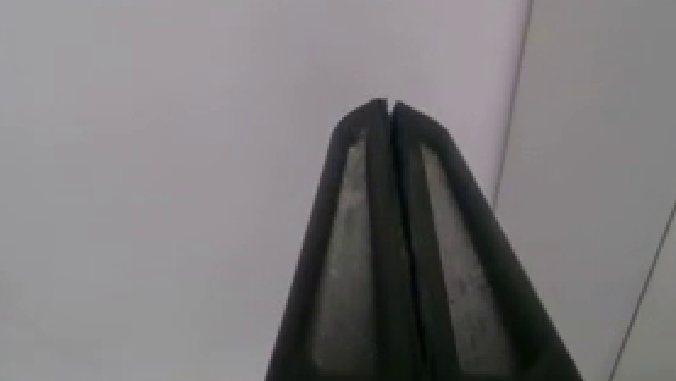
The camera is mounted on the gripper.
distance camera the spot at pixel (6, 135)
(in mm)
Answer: Approximately 801 mm.
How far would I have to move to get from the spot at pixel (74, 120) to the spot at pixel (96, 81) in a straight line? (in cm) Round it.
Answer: About 5 cm apart.
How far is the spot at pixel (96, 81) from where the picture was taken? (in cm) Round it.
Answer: It's roughly 77 cm from the lens.
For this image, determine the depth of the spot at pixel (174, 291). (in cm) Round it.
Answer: That's 97 cm.
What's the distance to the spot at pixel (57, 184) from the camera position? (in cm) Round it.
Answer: Roughly 85 cm.
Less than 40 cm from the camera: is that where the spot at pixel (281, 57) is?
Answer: no
